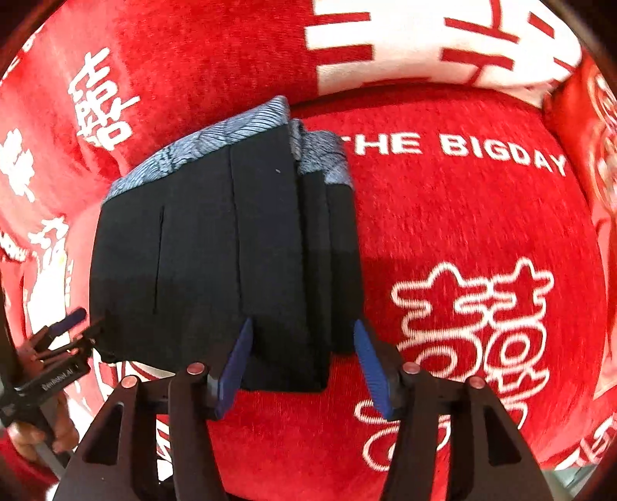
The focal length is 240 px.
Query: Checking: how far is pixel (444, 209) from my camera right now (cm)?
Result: Around 17.2 centimetres.
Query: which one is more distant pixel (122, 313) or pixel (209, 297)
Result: Pixel (122, 313) is further.
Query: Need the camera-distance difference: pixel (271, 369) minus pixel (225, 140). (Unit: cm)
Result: Looks like -3.2 centimetres.
